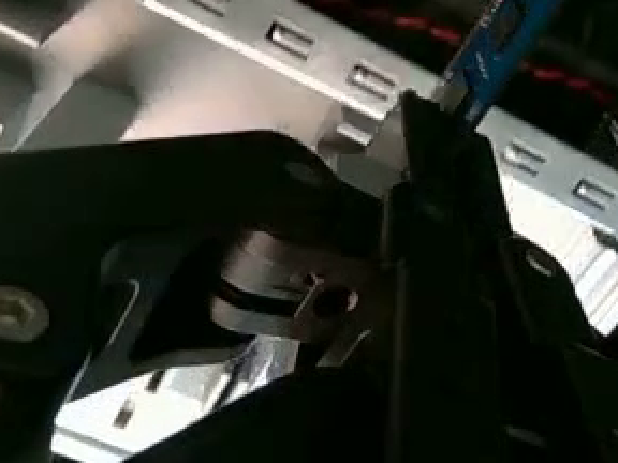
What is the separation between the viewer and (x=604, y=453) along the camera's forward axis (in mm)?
85

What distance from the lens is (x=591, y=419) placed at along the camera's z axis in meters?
0.090

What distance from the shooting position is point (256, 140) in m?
0.118

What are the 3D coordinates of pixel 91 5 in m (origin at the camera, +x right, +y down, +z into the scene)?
(-0.093, -0.097, 0.371)

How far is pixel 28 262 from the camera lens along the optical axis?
0.084 meters

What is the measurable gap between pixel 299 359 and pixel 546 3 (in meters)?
0.080

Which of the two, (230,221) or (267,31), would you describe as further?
(267,31)

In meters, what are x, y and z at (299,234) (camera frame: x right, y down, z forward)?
(-0.001, 0.000, 0.108)

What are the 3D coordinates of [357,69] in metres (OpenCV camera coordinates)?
(0.012, -0.039, 0.206)

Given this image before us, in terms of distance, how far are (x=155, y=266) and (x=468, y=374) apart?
0.037 metres

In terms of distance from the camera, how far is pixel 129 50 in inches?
14.96

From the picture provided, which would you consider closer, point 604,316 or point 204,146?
point 204,146

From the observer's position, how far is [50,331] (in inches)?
3.07

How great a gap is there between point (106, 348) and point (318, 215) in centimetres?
3.2

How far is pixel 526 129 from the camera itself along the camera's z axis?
0.210 m

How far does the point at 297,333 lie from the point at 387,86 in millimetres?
107

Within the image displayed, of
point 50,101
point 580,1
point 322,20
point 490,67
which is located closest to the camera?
point 490,67

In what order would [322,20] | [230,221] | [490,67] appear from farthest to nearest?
[322,20] → [490,67] → [230,221]

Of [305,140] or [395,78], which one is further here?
[305,140]

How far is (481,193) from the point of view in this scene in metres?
0.140

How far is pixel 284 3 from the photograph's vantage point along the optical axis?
200 millimetres

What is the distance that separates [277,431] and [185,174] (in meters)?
0.037

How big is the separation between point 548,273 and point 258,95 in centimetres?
27.5
